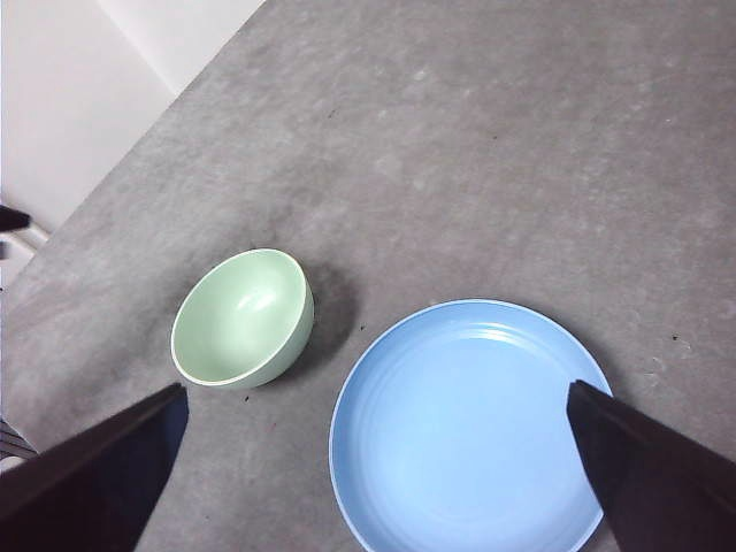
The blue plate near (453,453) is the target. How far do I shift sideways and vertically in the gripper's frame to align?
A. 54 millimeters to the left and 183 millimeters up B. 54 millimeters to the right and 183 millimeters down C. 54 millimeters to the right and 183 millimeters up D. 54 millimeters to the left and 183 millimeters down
B
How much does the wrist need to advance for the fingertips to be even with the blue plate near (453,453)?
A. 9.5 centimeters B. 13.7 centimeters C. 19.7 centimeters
C
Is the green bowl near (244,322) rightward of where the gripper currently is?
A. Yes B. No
B
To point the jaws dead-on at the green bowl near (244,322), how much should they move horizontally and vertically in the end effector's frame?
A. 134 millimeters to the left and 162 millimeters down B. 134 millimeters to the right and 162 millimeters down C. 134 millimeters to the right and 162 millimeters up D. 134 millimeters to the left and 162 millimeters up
A
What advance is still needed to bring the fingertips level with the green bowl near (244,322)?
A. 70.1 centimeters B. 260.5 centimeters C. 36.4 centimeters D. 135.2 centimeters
C
